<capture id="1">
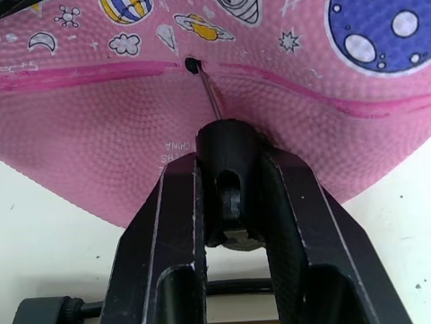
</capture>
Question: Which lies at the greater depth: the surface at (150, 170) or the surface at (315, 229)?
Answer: the surface at (150, 170)

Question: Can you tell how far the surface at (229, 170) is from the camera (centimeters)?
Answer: 8.4 cm

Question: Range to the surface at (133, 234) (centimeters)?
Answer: 6.6 cm

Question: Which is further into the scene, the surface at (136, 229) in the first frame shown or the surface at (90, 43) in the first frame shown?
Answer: the surface at (90, 43) in the first frame shown

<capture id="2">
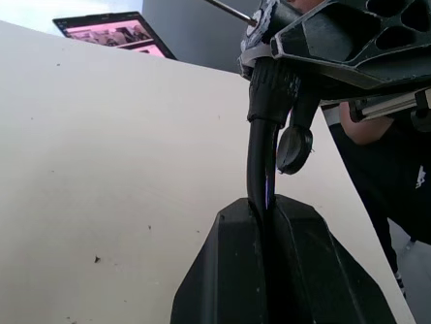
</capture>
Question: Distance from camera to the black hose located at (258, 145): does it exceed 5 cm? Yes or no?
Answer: yes

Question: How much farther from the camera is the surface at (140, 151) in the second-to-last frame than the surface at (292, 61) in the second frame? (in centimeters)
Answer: 2.6 cm

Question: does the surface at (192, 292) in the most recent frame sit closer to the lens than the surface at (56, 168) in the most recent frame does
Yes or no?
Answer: yes

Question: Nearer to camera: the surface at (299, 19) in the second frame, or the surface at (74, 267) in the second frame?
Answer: the surface at (299, 19) in the second frame

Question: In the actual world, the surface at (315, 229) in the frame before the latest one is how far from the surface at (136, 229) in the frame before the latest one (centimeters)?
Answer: 3.3 cm

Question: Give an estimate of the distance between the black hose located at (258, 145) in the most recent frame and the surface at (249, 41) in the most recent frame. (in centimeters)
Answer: 2.6 cm

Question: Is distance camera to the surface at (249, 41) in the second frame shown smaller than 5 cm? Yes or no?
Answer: no

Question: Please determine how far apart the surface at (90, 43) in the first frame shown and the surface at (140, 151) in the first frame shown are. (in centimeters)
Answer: 3.6 cm

